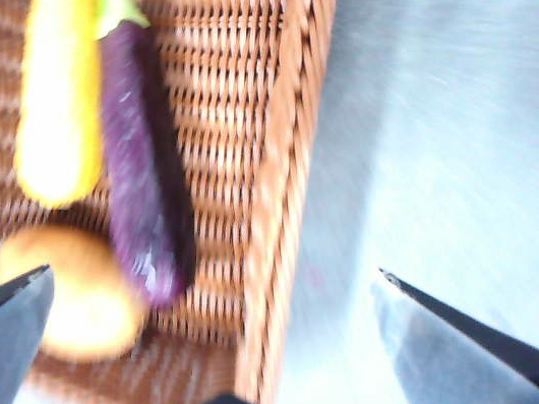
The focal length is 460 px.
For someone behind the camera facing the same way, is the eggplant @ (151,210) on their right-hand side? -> no
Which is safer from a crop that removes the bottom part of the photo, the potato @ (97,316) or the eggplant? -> the eggplant
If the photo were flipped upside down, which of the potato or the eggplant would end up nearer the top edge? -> the potato
